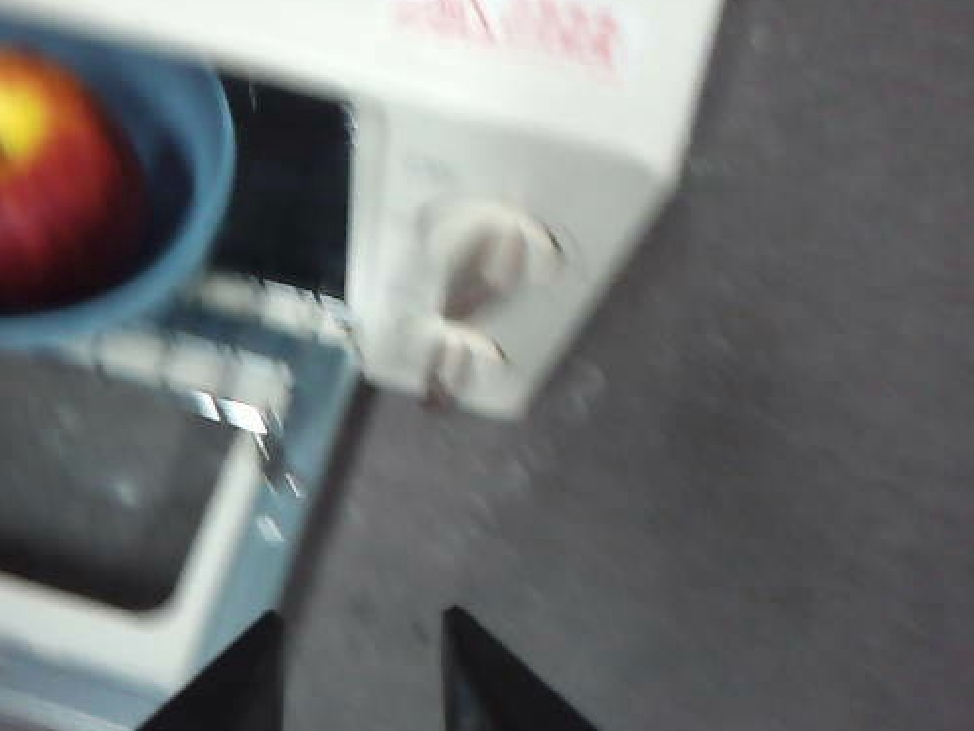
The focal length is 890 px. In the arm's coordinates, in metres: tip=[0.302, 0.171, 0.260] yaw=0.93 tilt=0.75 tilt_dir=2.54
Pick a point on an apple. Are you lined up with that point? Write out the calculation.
Apple: at (4, 162)
Going straight down, the gripper lands at: (378, 728)
Offset right in the picture ≈ -0.105 m
Offset up in the picture ≈ 0.142 m
Picture right, in the arm's axes = (cos(yaw), sin(yaw)) = (cos(0.93), sin(0.93)) = (0.598, 0.802)
Picture up, in the arm's axes = (-sin(yaw), cos(yaw)) = (-0.802, 0.598)
Move = offset right × picture right + offset up × picture up = -0.105 × (0.598, 0.802) + 0.142 × (-0.802, 0.598) = (-0.177, 0.001) m
Goal = tip + move = (0.302, 0.171) + (-0.177, 0.001) = (0.125, 0.172) m
Length of the move = √((-0.177)² + 0.001²) = 0.177 m
Lined up (within 0.02 m)? 0.177 ≥ 0.02, so no
